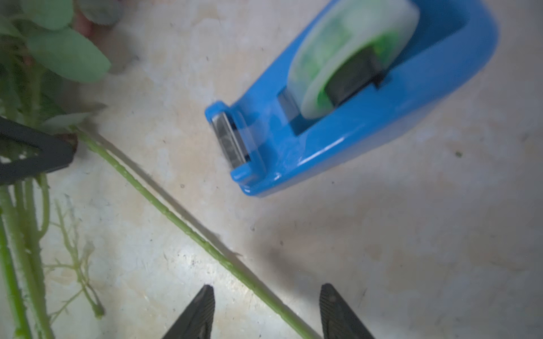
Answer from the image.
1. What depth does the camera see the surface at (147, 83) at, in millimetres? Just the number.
146
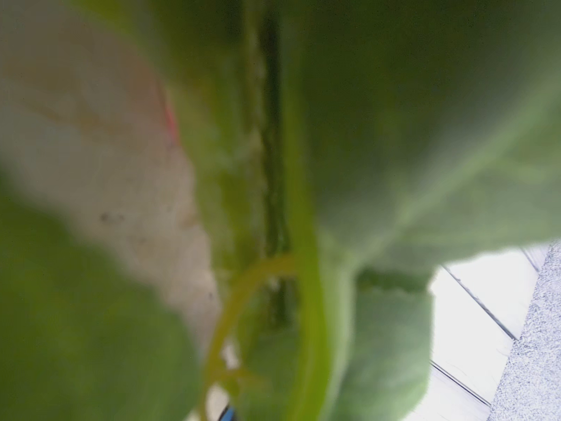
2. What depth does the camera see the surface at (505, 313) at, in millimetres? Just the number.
483
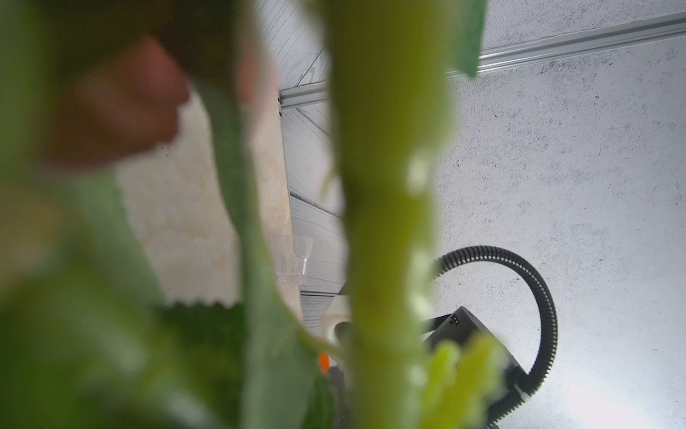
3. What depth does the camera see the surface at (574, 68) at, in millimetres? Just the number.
583
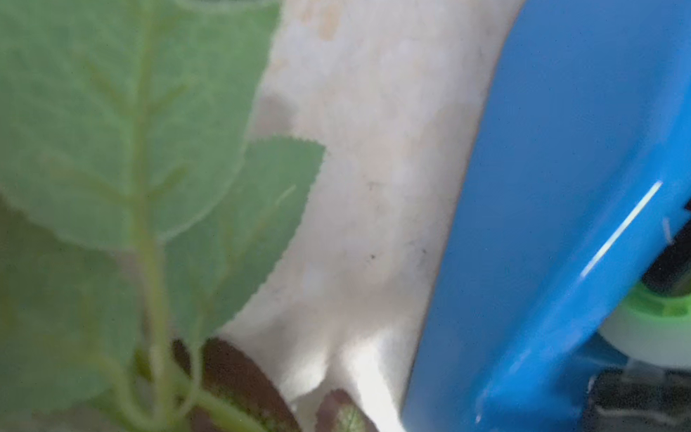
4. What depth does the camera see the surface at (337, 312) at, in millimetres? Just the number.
108
